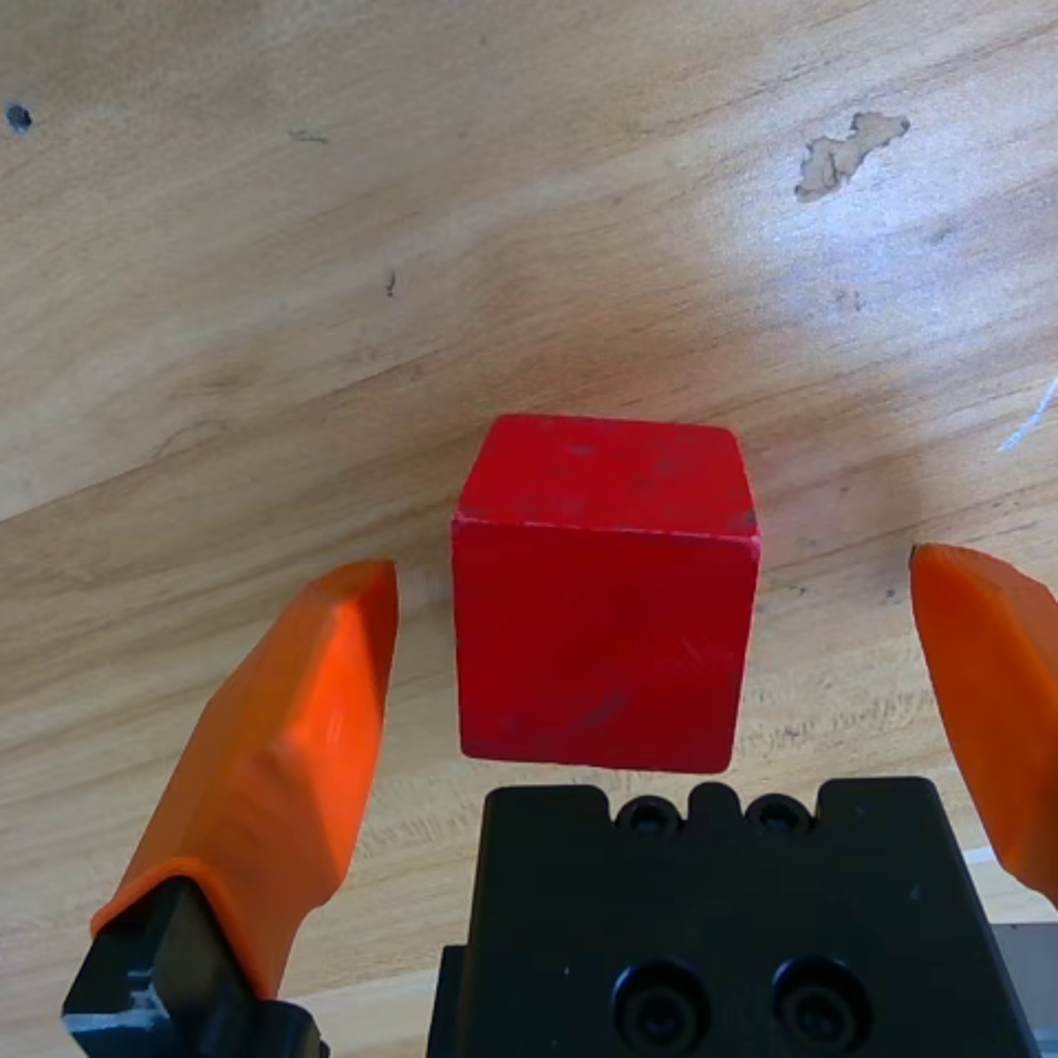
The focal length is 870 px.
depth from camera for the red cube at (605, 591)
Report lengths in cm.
Roughly 10.9 cm.
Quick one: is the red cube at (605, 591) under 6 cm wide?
yes
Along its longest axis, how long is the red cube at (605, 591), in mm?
My estimate is 53 mm.
